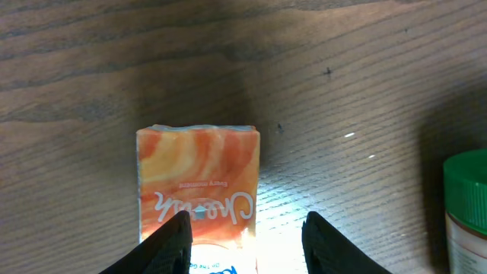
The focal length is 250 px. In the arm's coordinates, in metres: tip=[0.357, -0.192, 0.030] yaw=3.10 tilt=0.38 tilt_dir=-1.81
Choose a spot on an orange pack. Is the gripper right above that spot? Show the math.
Orange pack: pixel (198, 159)
Where the gripper would land: (242, 220)
Offset right in the picture: about -0.017 m
Offset up in the picture: about 0.025 m
Picture right, in the arm's axes = (cos(yaw), sin(yaw)) = (cos(3.10), sin(3.10)) = (-0.999, 0.042)
Picture up, in the arm's axes = (-sin(yaw), cos(yaw)) = (-0.042, -0.999)
Move = offset right * picture right + offset up * picture up = -0.017 * (-0.999, 0.042) + 0.025 * (-0.042, -0.999) = (0.016, -0.026) m
Target = tip + move = (0.357, -0.192) + (0.016, -0.026) = (0.373, -0.218) m
Distance to move = sqrt(0.016^2 + (-0.026)^2) = 0.031 m
Lined up (within 0.02 m)? 0.031 >= 0.02, so no
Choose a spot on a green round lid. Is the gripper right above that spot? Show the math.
Green round lid: pixel (466, 167)
Where the gripper would land: (242, 220)
Offset right in the picture: about 0.110 m
Offset up in the picture: about 0.018 m
Picture right, in the arm's axes = (cos(yaw), sin(yaw)) = (cos(3.10), sin(3.10)) = (-0.999, 0.042)
Picture up, in the arm's axes = (-sin(yaw), cos(yaw)) = (-0.042, -0.999)
Move = offset right * picture right + offset up * picture up = 0.110 * (-0.999, 0.042) + 0.018 * (-0.042, -0.999) = (-0.111, -0.013) m
Target = tip + move = (0.357, -0.192) + (-0.111, -0.013) = (0.246, -0.205) m
Distance to move = sqrt((-0.111)^2 + (-0.013)^2) = 0.112 m
Lined up (within 0.02 m)? 0.112 >= 0.02, so no
